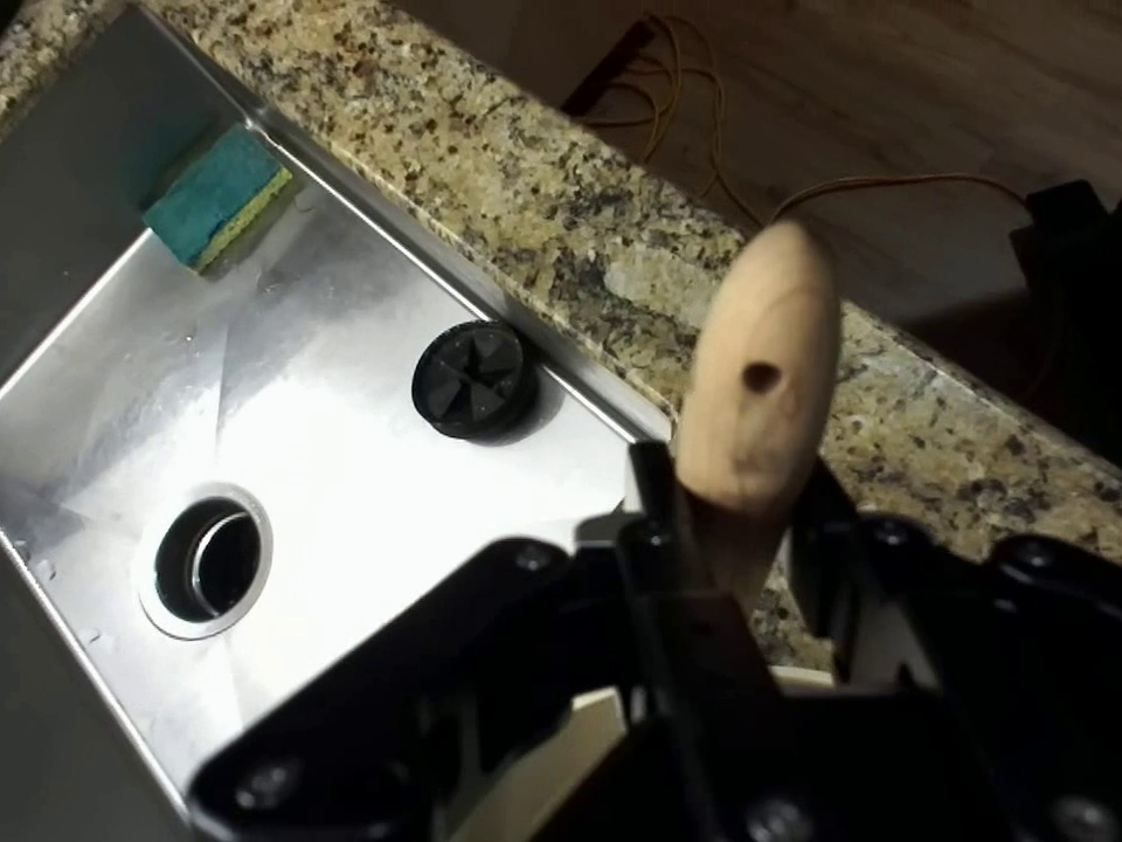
If you covered the half of the photo that doesn't show the sponge, which half would stay visible, right or left? Answer in JSON.
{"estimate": "left"}
Which side, right or left, should the arm veer to deliberately nudge the steel sink at (324, 515)? Answer in JSON.
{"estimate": "left"}
